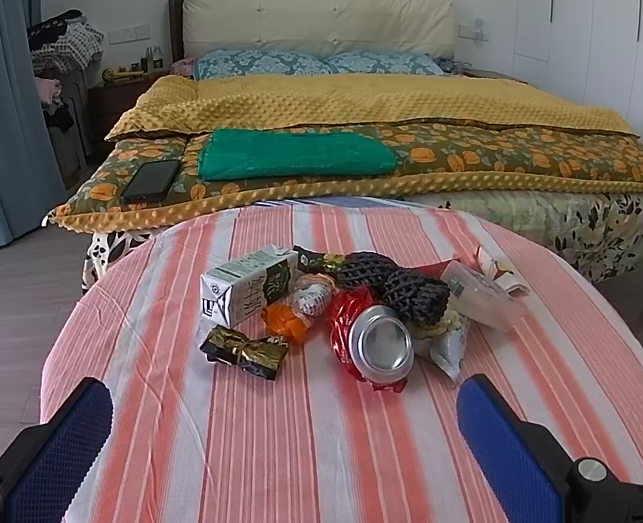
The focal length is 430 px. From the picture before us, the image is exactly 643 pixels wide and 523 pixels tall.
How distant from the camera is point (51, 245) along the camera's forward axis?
144.6 cm

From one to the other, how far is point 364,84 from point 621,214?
101.6cm

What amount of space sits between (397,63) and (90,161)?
178.5 cm

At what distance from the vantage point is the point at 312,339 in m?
0.422

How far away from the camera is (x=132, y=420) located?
12.51 inches

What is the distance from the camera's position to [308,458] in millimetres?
304

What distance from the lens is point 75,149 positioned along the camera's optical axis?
1921mm

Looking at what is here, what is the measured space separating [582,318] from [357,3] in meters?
2.352

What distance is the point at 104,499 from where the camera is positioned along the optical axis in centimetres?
25.0

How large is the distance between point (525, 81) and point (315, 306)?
3.063m

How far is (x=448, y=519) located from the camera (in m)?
0.258

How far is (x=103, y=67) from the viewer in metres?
2.171

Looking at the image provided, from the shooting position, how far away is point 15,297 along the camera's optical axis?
1.163 metres

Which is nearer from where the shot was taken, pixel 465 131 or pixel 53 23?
pixel 465 131

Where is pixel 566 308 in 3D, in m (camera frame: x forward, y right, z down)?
(0.477, 0.315, 0.058)

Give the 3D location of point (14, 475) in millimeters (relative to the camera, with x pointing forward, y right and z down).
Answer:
(59, -59, 43)

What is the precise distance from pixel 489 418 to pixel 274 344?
1.009 feet

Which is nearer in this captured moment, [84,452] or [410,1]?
[84,452]

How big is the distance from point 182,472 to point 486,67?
10.499 ft

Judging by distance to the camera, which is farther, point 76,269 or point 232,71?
point 232,71

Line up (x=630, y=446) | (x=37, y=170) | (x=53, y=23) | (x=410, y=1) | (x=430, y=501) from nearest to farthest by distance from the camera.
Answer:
(x=430, y=501)
(x=630, y=446)
(x=37, y=170)
(x=53, y=23)
(x=410, y=1)

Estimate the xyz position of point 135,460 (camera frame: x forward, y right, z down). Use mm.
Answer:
(285, -143, 157)

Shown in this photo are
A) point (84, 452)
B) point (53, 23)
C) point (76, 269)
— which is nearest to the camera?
point (84, 452)
